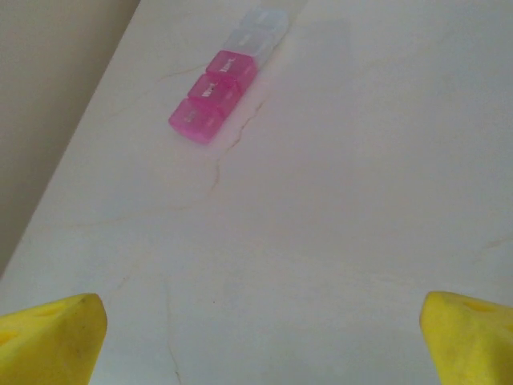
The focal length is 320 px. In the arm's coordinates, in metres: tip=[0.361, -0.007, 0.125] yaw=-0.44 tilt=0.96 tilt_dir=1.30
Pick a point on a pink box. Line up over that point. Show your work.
Pink box: pixel (213, 98)
Spot straight below the gripper: (306, 333)
Gap right in the picture ≈ -0.064 m
Gap up in the picture ≈ 0.188 m
Picture right, in the arm's axes = (cos(yaw), sin(yaw)) = (cos(-0.44), sin(-0.44)) = (0.905, -0.426)
Picture up, in the arm's axes = (-sin(yaw), cos(yaw)) = (0.426, 0.905)
Move = gap right × picture right + gap up × picture up = -0.064 × (0.905, -0.426) + 0.188 × (0.426, 0.905) = (0.022, 0.197) m
Target = tip + move = (0.361, -0.007) + (0.022, 0.197) = (0.383, 0.190) m
Length of the move = √(0.022² + 0.197²) = 0.198 m
Lined up to begin with (within 0.02 m)? 0.198 ≥ 0.02, so no
